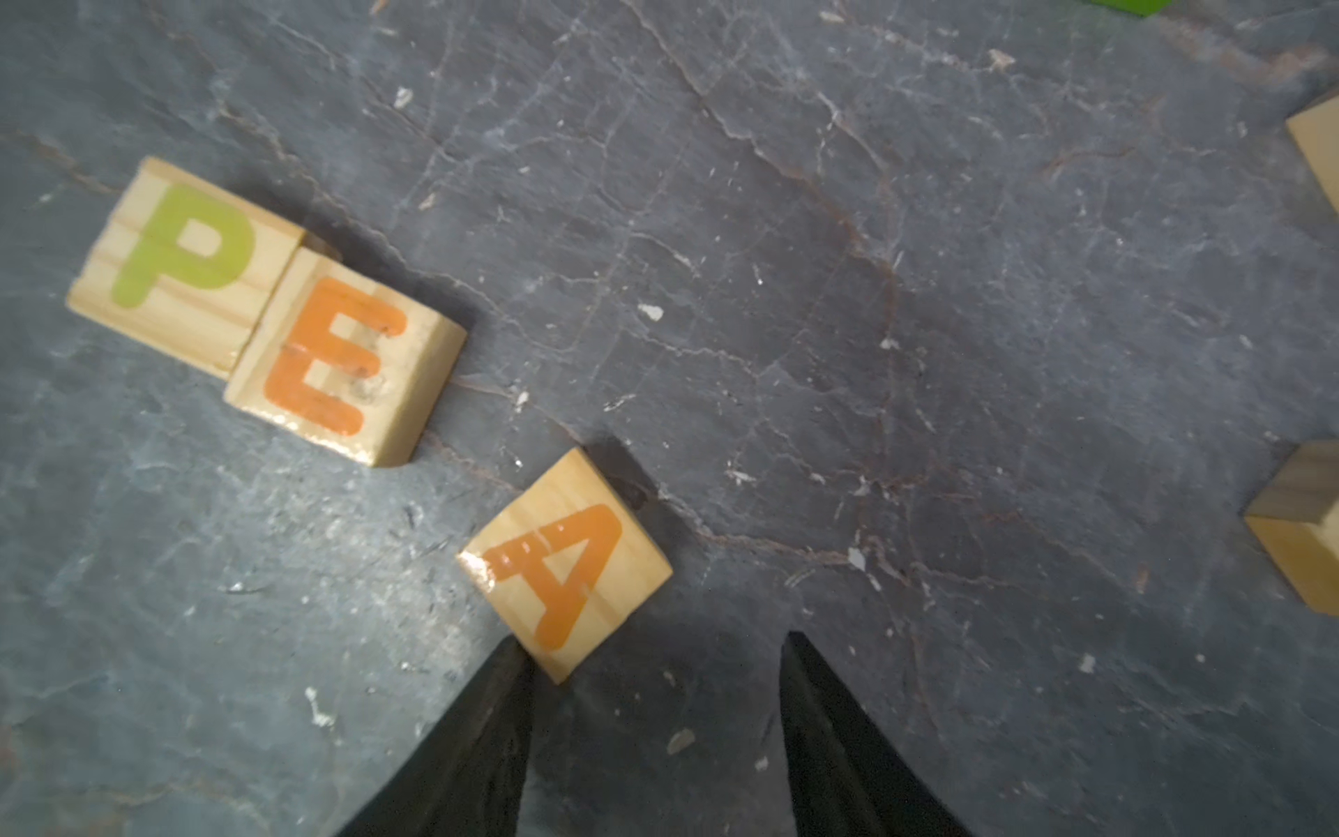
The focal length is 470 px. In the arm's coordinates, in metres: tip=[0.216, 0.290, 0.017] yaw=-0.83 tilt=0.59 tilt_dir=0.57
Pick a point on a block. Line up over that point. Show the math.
Block: at (567, 565)
Spot straight below the gripper: (657, 656)
Error right in the picture: about -0.019 m
Error up in the picture: about 0.021 m
Picture right, in the arm's axes = (cos(yaw), sin(yaw)) = (cos(-0.83), sin(-0.83)) = (0.675, -0.738)
Picture up, in the arm's axes = (-sin(yaw), cos(yaw)) = (0.738, 0.675)
Move = error right * picture right + error up * picture up = -0.019 * (0.675, -0.738) + 0.021 * (0.738, 0.675) = (0.003, 0.028) m
Target = tip + move = (0.216, 0.290) + (0.003, 0.028) = (0.219, 0.318) m
Length of the move = sqrt(0.003^2 + 0.028^2) = 0.028 m
Lined up already (within 0.02 m)? 0.028 >= 0.02, so no
